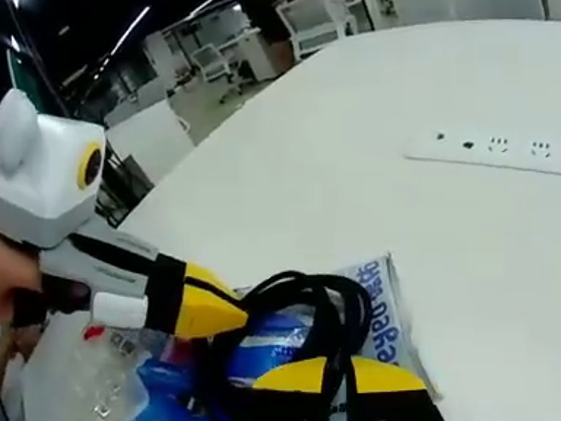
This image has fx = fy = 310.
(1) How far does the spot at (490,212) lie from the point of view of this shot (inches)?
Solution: Approx. 7.3in.
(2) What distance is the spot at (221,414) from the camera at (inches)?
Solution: Approx. 5.8in.
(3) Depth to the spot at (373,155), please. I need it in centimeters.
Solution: Approx. 30.3cm.
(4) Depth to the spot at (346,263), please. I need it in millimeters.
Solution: Approx. 219mm.
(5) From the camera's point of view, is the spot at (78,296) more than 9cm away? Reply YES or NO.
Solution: YES.
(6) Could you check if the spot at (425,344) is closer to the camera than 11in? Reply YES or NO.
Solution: YES.
